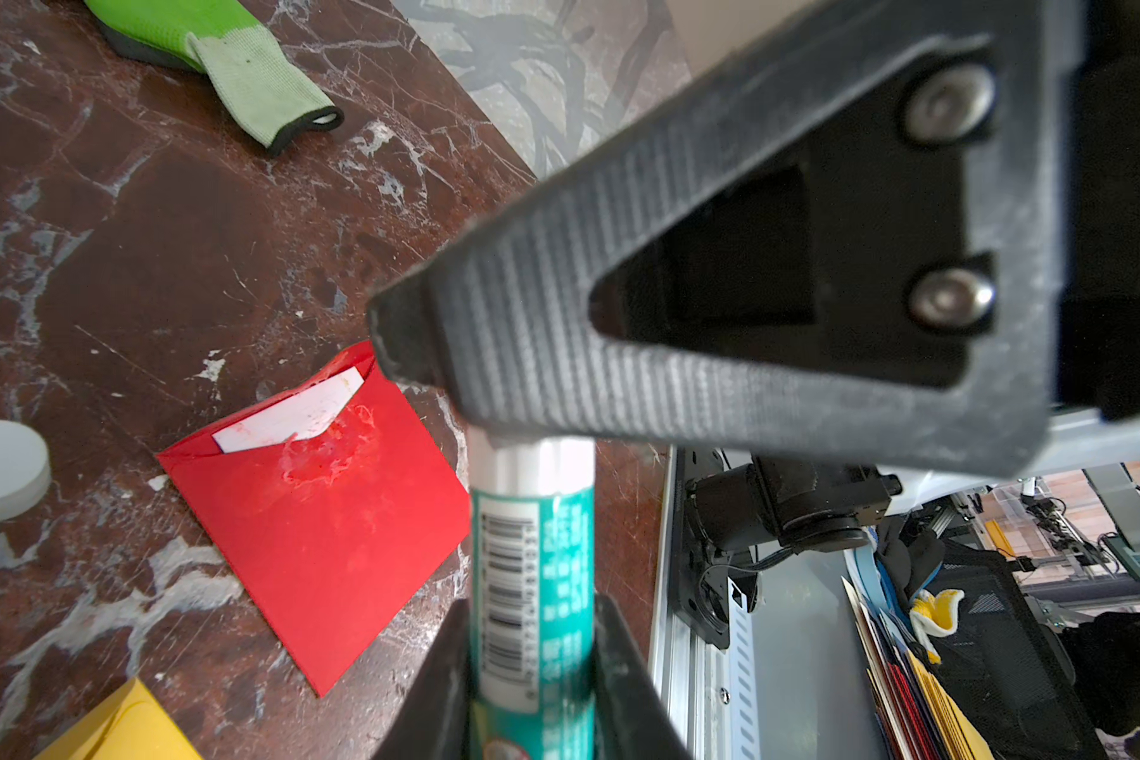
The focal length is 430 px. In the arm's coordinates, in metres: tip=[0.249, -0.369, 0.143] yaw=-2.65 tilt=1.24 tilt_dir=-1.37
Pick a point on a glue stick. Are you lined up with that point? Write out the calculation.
Glue stick: pixel (534, 593)
Going straight down, the gripper lands at: (331, 671)
Gap right in the picture ~ -0.024 m (as if seen from straight overhead; perspective puts the point's pixel right of the landing spot)
Gap up in the picture ~ -0.003 m
Picture right, in the arm's axes = (cos(yaw), sin(yaw)) = (cos(-2.65), sin(-2.65)) = (-0.882, -0.472)
Picture up, in the arm's axes = (-sin(yaw), cos(yaw)) = (0.472, -0.882)
Move = gap right * picture right + gap up * picture up = -0.024 * (-0.882, -0.472) + (-0.003) * (0.472, -0.882) = (0.020, 0.014) m
Target = tip + move = (0.249, -0.369) + (0.020, 0.014) = (0.269, -0.355) m
Length of the move = sqrt(0.020**2 + 0.014**2) = 0.024 m
Lined up (within 0.02 m)? 0.024 >= 0.02, so no
